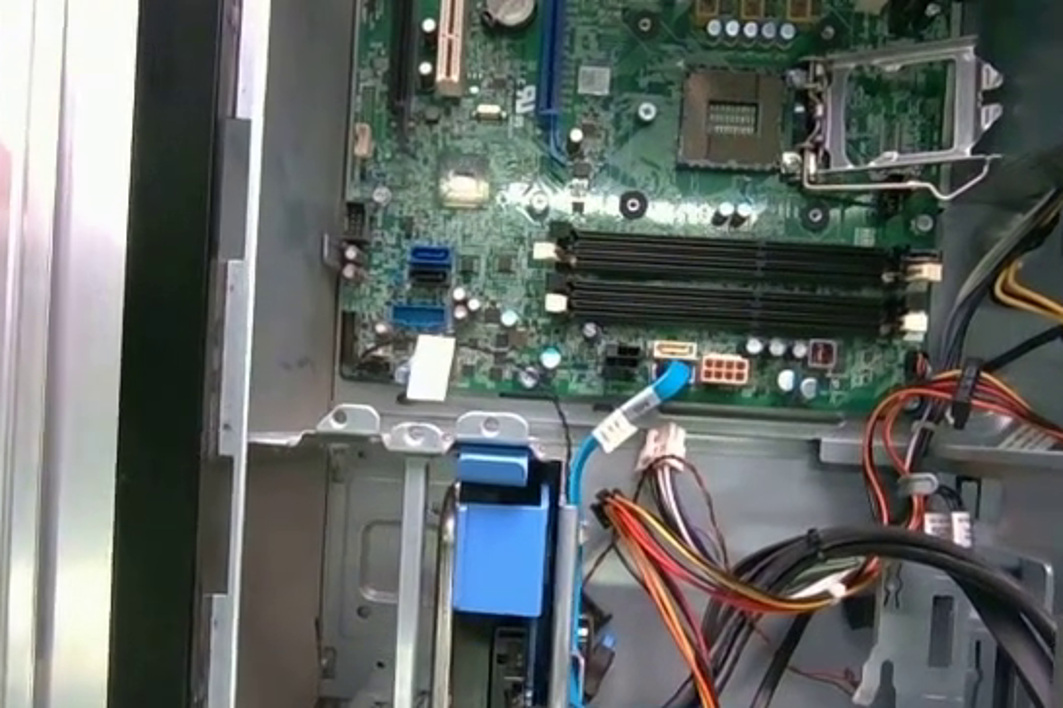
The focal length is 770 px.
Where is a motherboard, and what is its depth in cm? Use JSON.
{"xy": [622, 170], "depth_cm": 32.1}
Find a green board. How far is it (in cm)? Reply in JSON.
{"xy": [639, 34], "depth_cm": 31.9}
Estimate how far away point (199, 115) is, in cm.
16.8
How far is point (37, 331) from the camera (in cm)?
34.7
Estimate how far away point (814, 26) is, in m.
0.315
